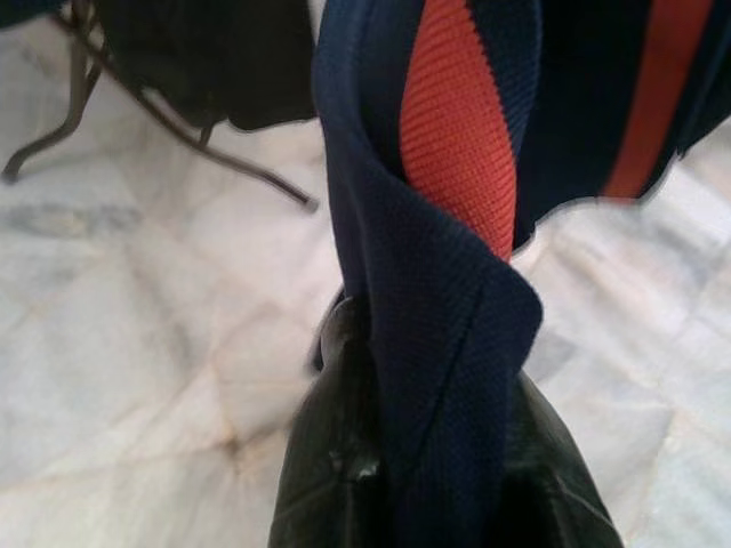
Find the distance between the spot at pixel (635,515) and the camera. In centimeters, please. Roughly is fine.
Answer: 70
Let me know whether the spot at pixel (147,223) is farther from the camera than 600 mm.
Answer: Yes
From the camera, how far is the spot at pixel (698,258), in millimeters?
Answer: 908
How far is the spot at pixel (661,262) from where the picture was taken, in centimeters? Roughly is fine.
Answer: 90
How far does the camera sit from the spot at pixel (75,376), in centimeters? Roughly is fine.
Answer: 76
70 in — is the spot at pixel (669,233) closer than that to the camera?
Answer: Yes
